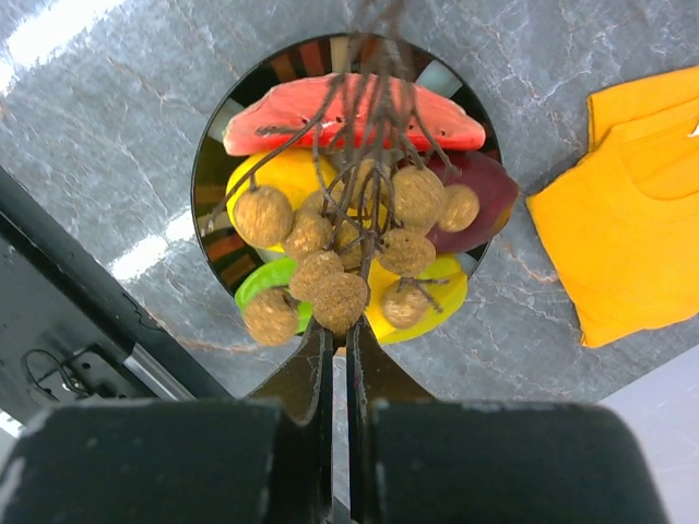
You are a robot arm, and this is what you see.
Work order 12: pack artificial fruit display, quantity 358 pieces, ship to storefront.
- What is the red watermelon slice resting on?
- A round dark plate
- What is the depth value of the black plate at pixel column 208, row 175, in millimetres? Reply in plain English.
- Around 281mm.
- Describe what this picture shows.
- A gripper holds a bunch of brown, round, longan-like fruits on twigs above a dark plate of colourful fruit, with folded orange fabric nearby on a grey marbled surface.
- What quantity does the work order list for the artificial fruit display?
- 358 pieces
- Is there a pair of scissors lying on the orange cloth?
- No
- If you measured from the camera, would the surface at column 42, row 296 or the surface at column 315, row 61 be closer? Reply in plain English.
- It's the surface at column 315, row 61.
